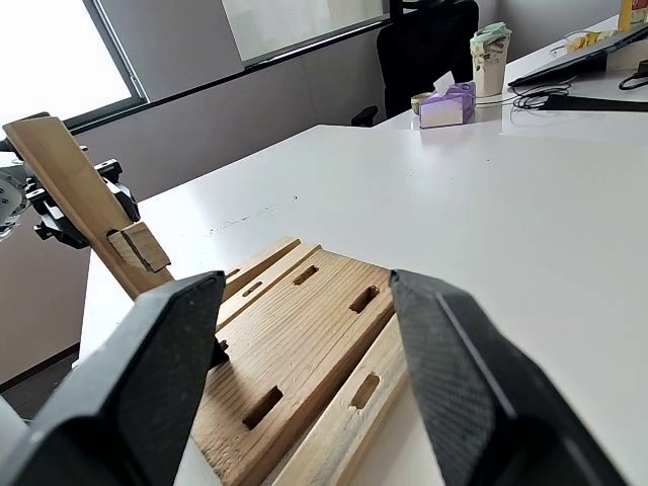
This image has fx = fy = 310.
Going straight from the surface at [318, 36] to the surface at [565, 237] covers 1592 millimetres.
In the real scene, the surface at [562, 157] and the surface at [228, 324] are separated by 517 millimetres, point to point.
Of the surface at [432, 251] and the surface at [562, 157], the camera is closer to the surface at [432, 251].
